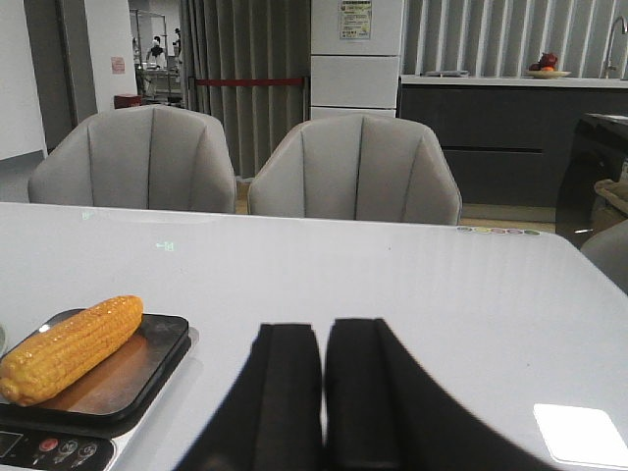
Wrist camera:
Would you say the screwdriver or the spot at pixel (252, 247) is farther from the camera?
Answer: No screwdriver in view
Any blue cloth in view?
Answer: No
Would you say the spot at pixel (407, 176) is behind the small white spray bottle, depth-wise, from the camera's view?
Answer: No small white spray bottle in this image
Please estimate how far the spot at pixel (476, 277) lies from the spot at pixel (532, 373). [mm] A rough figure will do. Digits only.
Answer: 215
